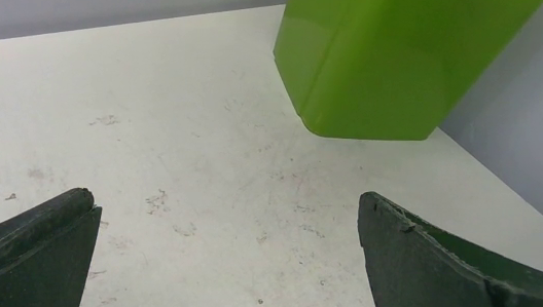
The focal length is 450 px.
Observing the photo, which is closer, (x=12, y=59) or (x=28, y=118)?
(x=28, y=118)

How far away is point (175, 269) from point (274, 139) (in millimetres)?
253

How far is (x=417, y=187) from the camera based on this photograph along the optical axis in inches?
25.98

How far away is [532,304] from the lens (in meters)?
0.06

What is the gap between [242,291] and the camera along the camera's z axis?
1.501ft

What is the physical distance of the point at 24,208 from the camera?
1.449 feet

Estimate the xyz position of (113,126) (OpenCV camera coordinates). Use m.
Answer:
(-0.203, -0.034, 0.558)

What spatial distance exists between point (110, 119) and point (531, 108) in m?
0.64

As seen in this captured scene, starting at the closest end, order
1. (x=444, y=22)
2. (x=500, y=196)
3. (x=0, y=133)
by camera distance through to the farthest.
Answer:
(x=0, y=133), (x=444, y=22), (x=500, y=196)

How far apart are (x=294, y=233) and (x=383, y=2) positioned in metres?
0.29

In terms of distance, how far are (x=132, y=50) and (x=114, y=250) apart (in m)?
0.35

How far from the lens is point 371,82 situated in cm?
60.8

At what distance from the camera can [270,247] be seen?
0.51m

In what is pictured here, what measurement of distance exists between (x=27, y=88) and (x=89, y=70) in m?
0.09

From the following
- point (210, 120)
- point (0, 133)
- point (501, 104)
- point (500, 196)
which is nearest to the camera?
point (0, 133)

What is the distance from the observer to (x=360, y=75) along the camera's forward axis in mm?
592

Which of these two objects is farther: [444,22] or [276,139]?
[276,139]

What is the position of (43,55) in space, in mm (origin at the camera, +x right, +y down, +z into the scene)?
(-324, -139, 608)

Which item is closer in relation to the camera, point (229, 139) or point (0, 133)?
point (0, 133)

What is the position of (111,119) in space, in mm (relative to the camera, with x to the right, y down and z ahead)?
(-209, -44, 566)

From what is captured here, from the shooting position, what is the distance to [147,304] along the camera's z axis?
0.42 m

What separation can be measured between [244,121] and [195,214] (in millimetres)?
185

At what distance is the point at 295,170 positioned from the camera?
1.982ft
